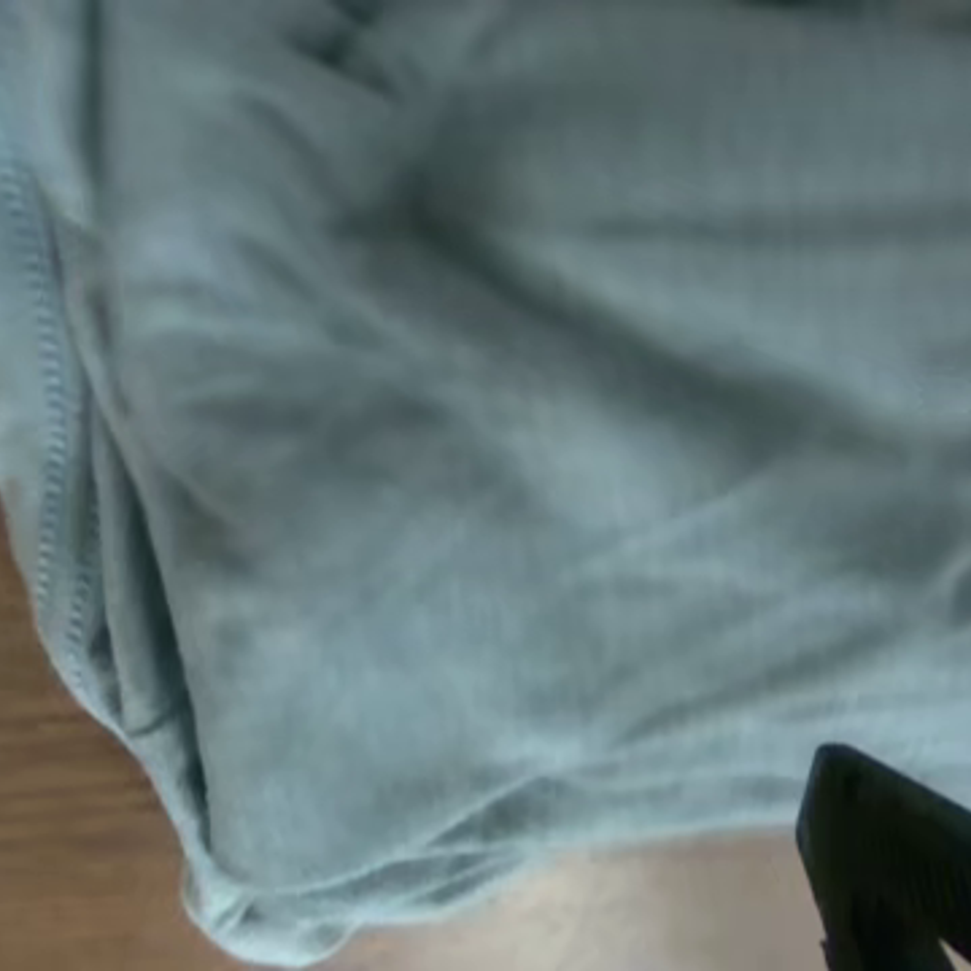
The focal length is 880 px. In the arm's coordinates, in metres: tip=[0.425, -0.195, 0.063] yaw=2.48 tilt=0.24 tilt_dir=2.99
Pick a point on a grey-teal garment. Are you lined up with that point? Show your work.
Grey-teal garment: pixel (608, 360)
Going straight down, the gripper lands at: (336, 659)
Gap right in the picture ≈ 0.038 m
Gap up in the picture ≈ 0.039 m
Picture right, in the arm's axes = (cos(yaw), sin(yaw)) = (cos(2.48), sin(2.48)) = (-0.789, 0.614)
Picture up, in the arm's axes = (-sin(yaw), cos(yaw)) = (-0.614, -0.789)
Move = gap right × picture right + gap up × picture up = 0.038 × (-0.789, 0.614) + 0.039 × (-0.614, -0.789) = (-0.054, -0.007) m
Target = tip + move = (0.425, -0.195) + (-0.054, -0.007) = (0.371, -0.202) m
Distance to move = √((-0.054)² + (-0.007)²) = 0.054 m
Lined up (within 0.02 m)? 0.054 ≥ 0.02, so no
